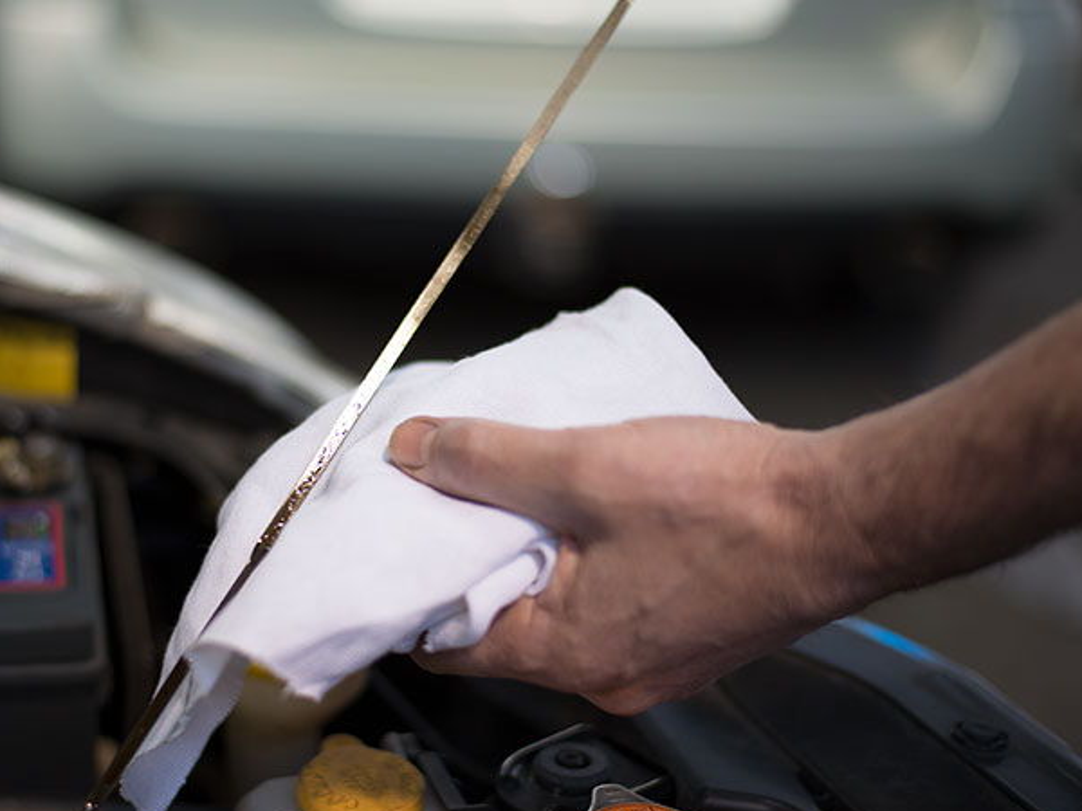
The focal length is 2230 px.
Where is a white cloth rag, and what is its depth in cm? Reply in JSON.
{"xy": [404, 523], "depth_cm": 75.1}
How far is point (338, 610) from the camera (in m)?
0.728
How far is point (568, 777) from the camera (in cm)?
81.3
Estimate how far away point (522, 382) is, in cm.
81.1
